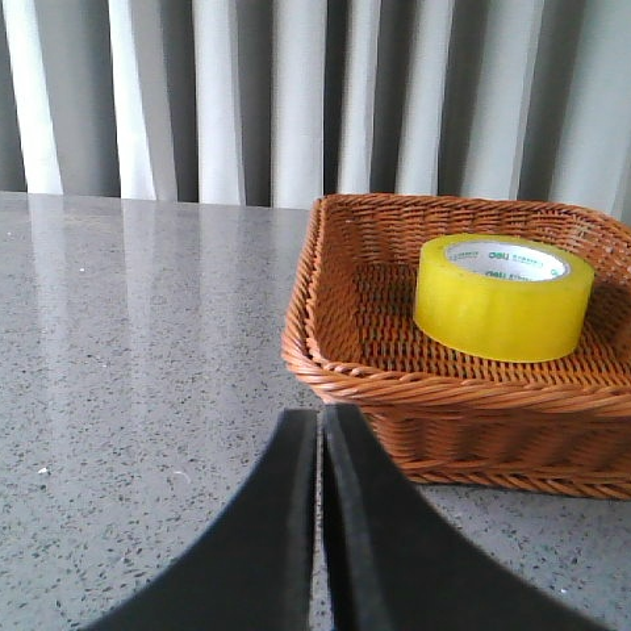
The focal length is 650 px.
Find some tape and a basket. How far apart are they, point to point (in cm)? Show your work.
Tape: at (504, 297), depth ≈ 39.5 cm
Basket: at (345, 375), depth ≈ 26.8 cm
Offset in the image plane ≈ 10.4 cm
Depth offset = 39.5 - 26.8 = 12.7 cm
Distance = sqrt(offset in the image plane^2 + depth offset^2) = sqrt(10.4^2 + 12.7^2) = 16.4 cm
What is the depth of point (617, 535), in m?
0.29
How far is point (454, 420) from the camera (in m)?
0.27
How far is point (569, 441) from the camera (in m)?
0.29
